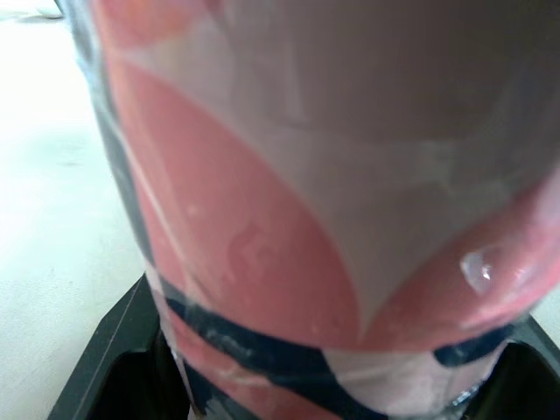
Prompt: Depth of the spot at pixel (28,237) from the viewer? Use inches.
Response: Approximately 4.4 inches.

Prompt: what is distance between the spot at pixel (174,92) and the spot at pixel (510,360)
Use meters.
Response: They're about 0.075 meters apart.

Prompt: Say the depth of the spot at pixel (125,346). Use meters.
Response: About 0.062 meters.

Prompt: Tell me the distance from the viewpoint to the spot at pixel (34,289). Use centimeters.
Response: 9.7 centimeters or so.

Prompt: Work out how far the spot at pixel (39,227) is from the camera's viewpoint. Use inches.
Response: Depth: 4.5 inches.

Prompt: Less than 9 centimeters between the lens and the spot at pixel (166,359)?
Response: yes

